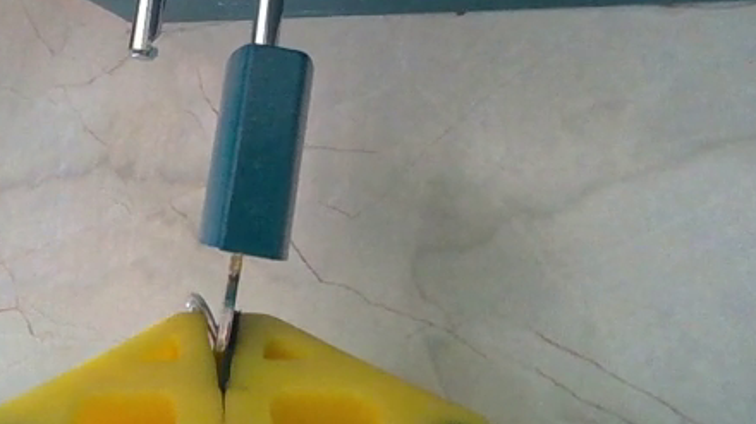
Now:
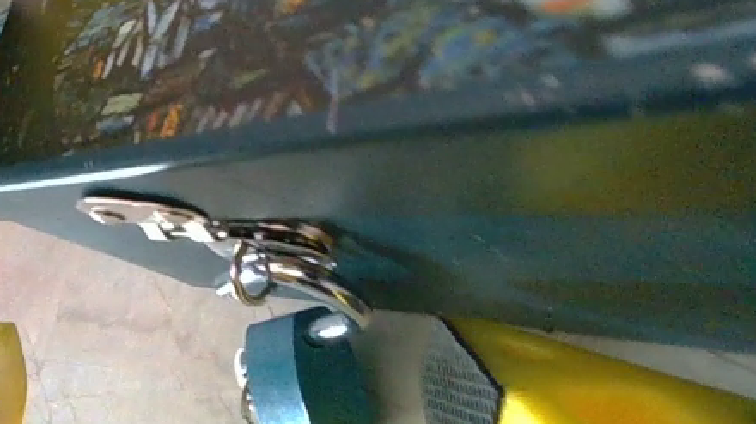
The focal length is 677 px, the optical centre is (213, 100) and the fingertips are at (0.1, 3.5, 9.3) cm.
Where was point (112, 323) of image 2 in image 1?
[42, 181]
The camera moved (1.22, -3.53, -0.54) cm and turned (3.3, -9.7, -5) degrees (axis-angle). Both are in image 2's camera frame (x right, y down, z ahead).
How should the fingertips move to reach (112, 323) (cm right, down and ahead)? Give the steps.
Match in image 1: (42, 181)
Lens distortion: small
Without the rotation = (42, 181) rotated by (-3.3, 9.7, 5) degrees = (151, 208)
Parallax in y = 208 - 323 = -115 px
Pixels from centre = 208 - 100 = 108 px
Depth = (focal length · move down - pixels from centre · move ahead) / parallax = (677 · (-3.53) - 108 · (-0.54)) / (-115) = (-2389.81 - (-58.32)) / (-115) = -2331.49 / (-115) = 20.3 cm
Right of the camera = (x - centre x) · depth / focal length = (112 - 213) · 20.3 / 677 = -3.0 cm
Down from the camera = (y - centre y) · depth / focal length = (323 - 100) · 20.3 / 677 = 6.7 cm
From the fingertips = (right, down, depth) - fingertips = (-3.0, 6.7, 20.3) - (0.1, 3.5, 9.3) = (-3.1, 3.2, 11.0) cm
Between the fingers? no
